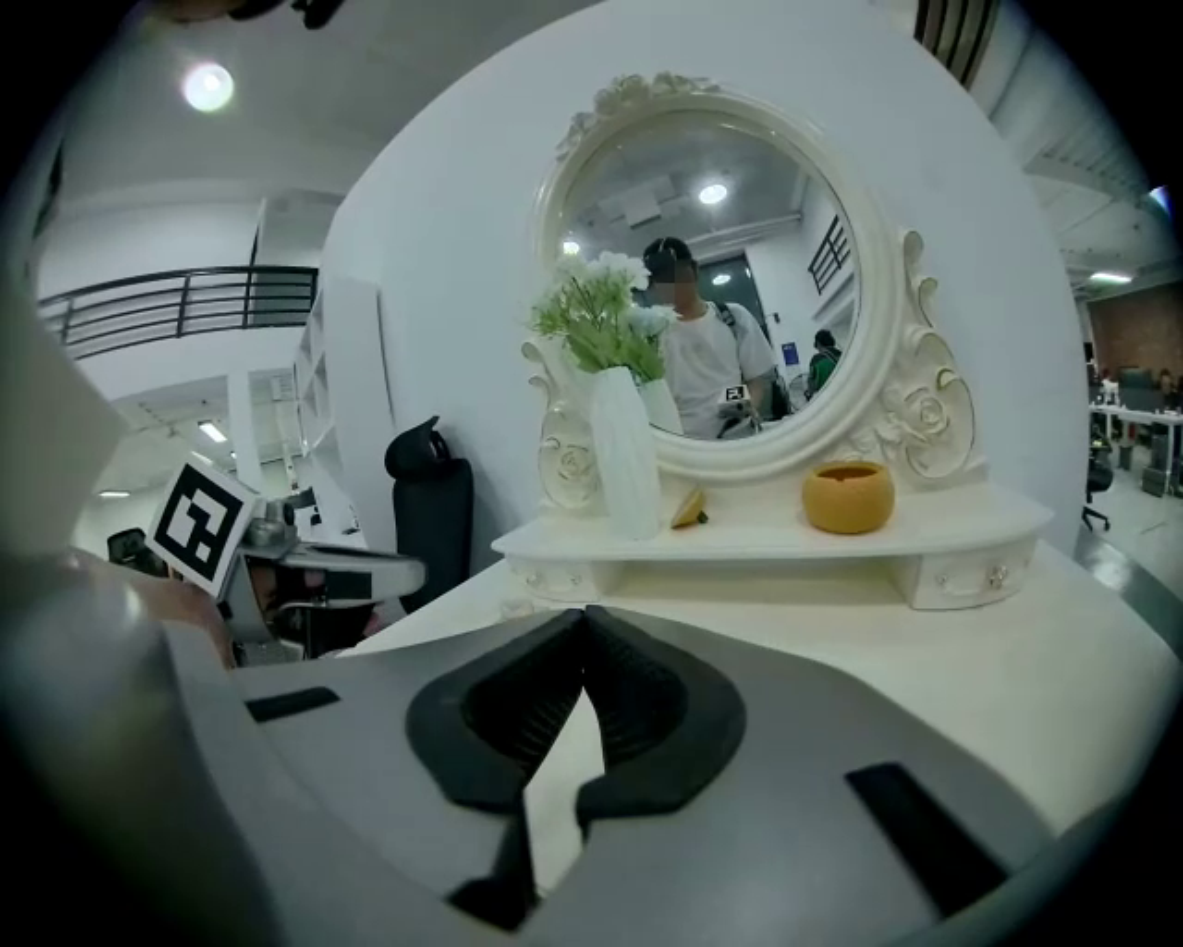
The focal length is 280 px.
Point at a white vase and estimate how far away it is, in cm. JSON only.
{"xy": [625, 454], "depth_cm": 32.4}
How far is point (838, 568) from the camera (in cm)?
28.2
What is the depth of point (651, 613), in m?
0.325
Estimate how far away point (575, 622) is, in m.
0.097
